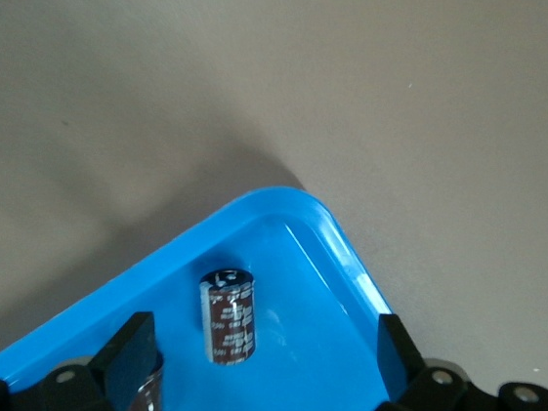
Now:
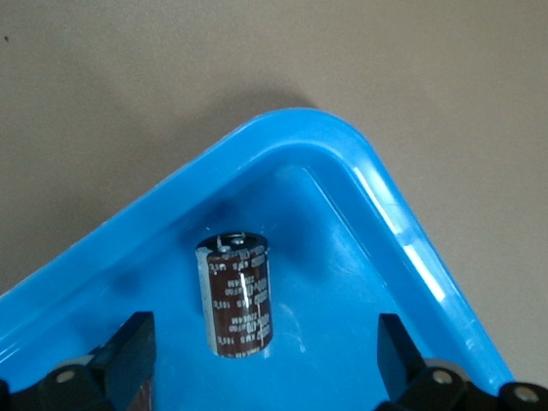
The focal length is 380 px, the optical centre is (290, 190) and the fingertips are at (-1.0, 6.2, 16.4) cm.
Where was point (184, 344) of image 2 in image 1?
[186, 353]
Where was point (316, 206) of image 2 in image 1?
[293, 252]
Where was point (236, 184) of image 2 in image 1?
[232, 236]
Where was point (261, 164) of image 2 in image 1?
[251, 224]
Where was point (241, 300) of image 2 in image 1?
[233, 322]
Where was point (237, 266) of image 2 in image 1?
[231, 297]
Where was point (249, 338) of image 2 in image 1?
[237, 350]
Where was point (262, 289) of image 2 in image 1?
[248, 314]
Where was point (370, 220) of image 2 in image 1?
[331, 265]
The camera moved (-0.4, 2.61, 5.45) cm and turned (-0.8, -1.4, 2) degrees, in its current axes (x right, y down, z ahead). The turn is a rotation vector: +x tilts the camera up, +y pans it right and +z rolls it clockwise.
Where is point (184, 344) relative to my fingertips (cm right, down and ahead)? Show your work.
Same point in image 1: (186, 353)
Lens distortion: small
With the camera's turn undone = (186, 353) rotated by (0.8, 1.4, -2) degrees = (202, 349)
Shift in x = 202 − 184 = 18 px
Pixels from centre = 202 − 290 = -88 px
Depth = (focal length × move right − pixels from centre × move ahead) ÷ shift = (380 × (-0.4) − (-88) × 5.45) ÷ 18 = (-152 − (-479.6)) ÷ 18 = 327.6 ÷ 18 = 18.2 cm
Right of the camera = (x − centre x) × depth ÷ focal length = (184 − 290) × 18.2 ÷ 380 = -5.1 cm
Down from the camera = (y − centre y) × depth ÷ focal length = (344 − 190) × 18.2 ÷ 380 = 7.4 cm
From the fingertips = (right, down, depth) − fingertips = (-5.1, 7.4, 18.2) − (-1.0, 6.2, 16.4) = (-4.1, 1.2, 1.8) cm
Between the fingers? no
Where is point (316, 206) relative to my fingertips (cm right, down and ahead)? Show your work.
Same point in image 1: (293, 252)
Lens distortion: small
With the camera's turn undone = (293, 252) rotated by (0.8, 1.4, -2) degrees = (304, 246)
Shift in y = 246 − 206 = 40 px
Pixels from centre = 246 − 190 = 56 px
Depth = (focal length × move down − pixels from centre × move ahead) ÷ shift = (380 × 2.61 − 56 × 5.45) ÷ 40 = (991.8 − 305.2) ÷ 40 = 686.6 ÷ 40 = 17.2 cm
Right of the camera = (x − centre x) × depth ÷ focal length = (316 − 290) × 17.2 ÷ 380 = 1.2 cm
Down from the camera = (y − centre y) × depth ÷ focal length = (206 − 190) × 17.2 ÷ 380 = 0.7 cm
From the fingertips = (right, down, depth) − fingertips = (1.2, 0.7, 17.2) − (-1.0, 6.2, 16.4) = (2.2, -5.5, 0.8) cm
Between the fingers? no
